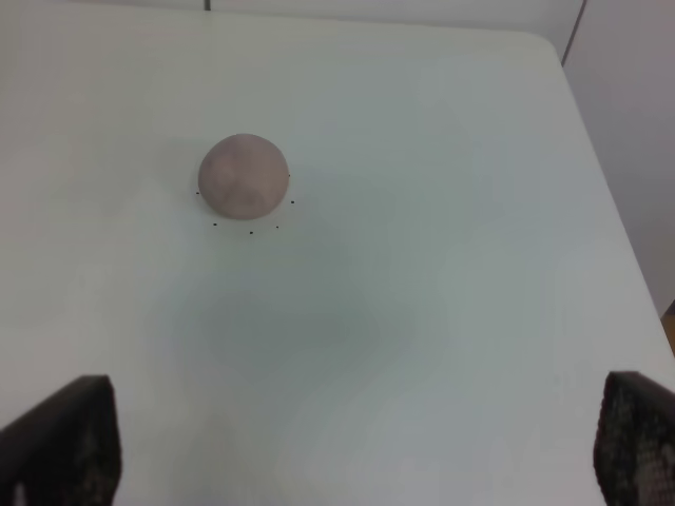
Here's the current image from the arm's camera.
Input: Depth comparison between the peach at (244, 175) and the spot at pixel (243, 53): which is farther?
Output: the spot at pixel (243, 53)
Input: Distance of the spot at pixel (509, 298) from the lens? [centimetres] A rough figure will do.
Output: about 46 centimetres
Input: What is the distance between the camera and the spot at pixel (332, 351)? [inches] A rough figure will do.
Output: about 17 inches
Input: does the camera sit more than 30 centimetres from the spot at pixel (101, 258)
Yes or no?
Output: yes
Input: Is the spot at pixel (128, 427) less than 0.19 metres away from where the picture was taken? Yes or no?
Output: no
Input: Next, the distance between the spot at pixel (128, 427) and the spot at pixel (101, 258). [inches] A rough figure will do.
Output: about 6 inches
